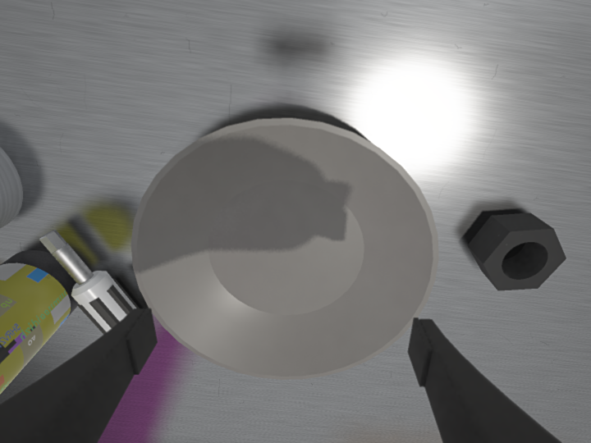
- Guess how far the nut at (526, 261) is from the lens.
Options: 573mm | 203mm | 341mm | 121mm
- 203mm
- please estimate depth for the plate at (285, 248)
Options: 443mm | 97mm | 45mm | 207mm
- 207mm
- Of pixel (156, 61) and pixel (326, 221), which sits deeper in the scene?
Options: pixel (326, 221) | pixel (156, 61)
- pixel (326, 221)
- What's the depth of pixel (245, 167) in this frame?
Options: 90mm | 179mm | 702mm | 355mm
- 179mm
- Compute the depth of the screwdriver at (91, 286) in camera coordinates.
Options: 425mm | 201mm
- 201mm
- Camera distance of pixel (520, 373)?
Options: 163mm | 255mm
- 255mm
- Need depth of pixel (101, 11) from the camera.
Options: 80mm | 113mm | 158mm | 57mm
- 158mm
